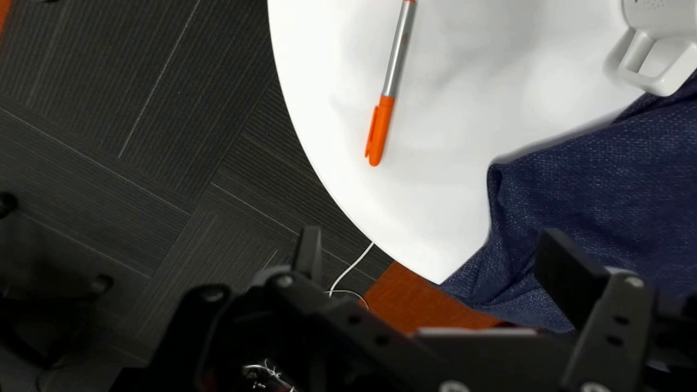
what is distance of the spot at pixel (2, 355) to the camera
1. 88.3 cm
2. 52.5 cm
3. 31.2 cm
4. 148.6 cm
4
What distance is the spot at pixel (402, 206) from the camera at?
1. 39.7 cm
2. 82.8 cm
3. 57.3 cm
1
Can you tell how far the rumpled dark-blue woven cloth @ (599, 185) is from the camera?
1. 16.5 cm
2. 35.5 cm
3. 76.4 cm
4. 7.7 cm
2
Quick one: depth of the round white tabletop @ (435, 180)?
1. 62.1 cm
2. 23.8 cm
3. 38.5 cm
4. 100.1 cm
3
